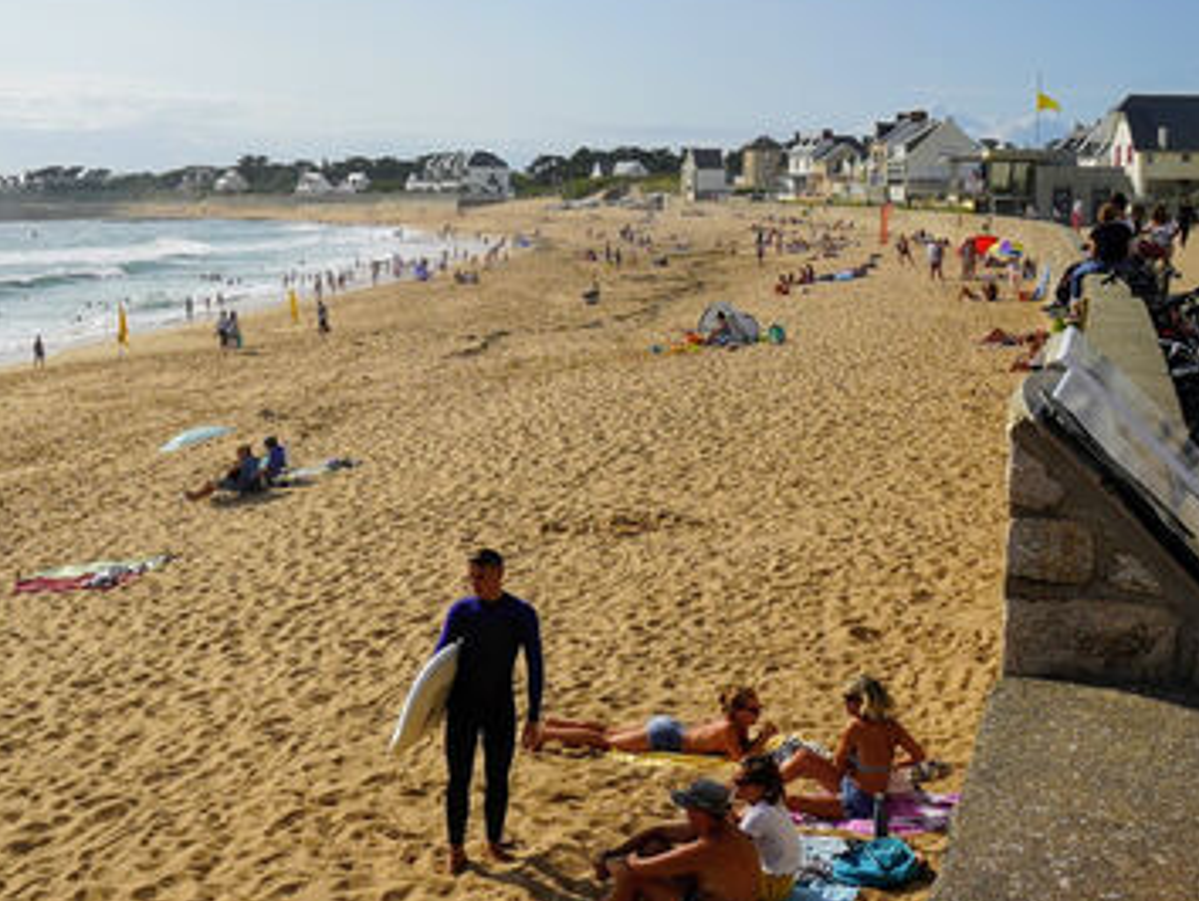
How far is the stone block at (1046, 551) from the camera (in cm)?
417.6
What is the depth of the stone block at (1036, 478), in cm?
417.6
